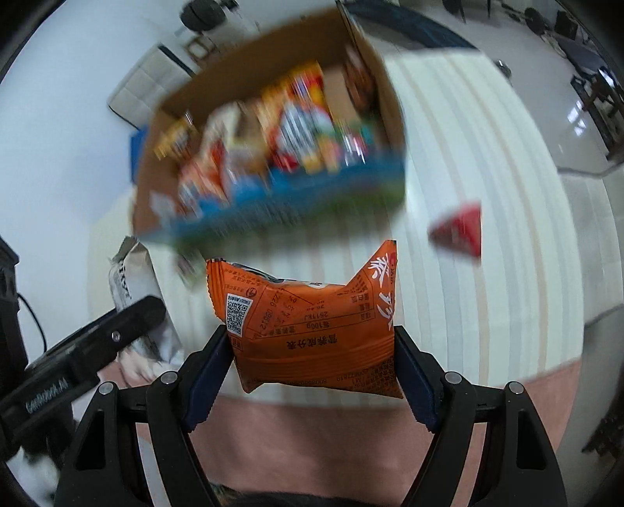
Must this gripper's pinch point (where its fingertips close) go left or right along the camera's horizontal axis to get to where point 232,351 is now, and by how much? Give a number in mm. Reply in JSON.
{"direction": "left", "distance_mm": 38}

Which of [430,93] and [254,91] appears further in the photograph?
[254,91]

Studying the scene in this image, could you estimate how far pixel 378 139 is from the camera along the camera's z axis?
223 mm

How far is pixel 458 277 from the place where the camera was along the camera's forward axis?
193 millimetres

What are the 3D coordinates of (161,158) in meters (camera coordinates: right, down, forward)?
(-0.234, -0.165, 0.298)

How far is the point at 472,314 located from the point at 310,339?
180 mm

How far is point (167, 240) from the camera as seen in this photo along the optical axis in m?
0.25

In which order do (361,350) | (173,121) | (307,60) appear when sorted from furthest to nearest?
(173,121)
(307,60)
(361,350)

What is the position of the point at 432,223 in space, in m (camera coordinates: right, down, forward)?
(0.115, -0.038, 0.206)

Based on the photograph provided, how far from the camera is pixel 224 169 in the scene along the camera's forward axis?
0.783 feet

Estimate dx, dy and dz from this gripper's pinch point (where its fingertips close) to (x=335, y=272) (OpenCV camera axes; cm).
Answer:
(2.3, -2.7, 11.0)

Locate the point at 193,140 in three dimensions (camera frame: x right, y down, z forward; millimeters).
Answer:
(-182, -190, 307)

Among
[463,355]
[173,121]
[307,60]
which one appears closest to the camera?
[463,355]

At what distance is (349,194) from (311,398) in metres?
0.21

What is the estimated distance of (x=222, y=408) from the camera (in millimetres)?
283

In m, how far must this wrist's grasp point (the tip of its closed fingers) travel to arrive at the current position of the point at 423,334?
0.13

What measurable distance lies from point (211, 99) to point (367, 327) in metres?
0.40

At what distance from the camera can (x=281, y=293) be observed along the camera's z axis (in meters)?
0.09

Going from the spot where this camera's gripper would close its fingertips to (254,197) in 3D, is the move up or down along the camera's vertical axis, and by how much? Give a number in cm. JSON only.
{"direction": "up", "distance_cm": 8.7}

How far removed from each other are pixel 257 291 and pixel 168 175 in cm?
33.3

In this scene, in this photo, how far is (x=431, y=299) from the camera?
0.20 meters

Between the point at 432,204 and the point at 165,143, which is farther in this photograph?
the point at 165,143

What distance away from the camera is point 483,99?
0.18 metres

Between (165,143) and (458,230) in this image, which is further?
(165,143)

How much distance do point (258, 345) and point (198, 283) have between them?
0.854 feet

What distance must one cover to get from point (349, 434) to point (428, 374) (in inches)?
8.05

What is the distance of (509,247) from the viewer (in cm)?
17.3
